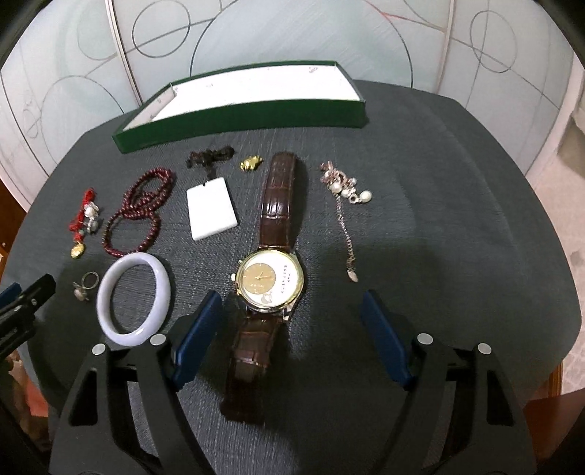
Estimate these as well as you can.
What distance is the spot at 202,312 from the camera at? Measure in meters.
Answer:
0.087 m
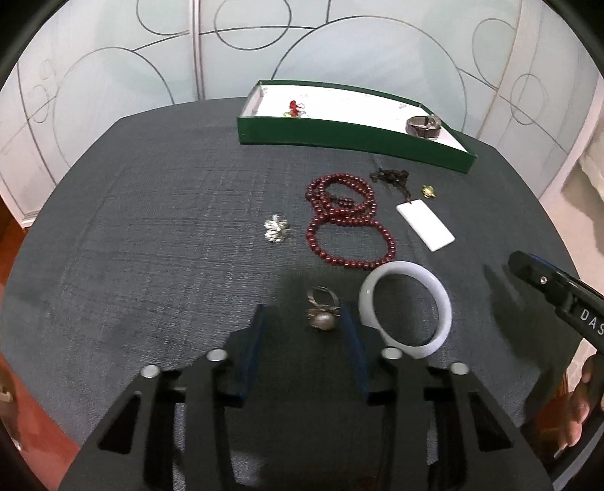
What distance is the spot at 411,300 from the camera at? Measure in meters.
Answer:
0.148 m
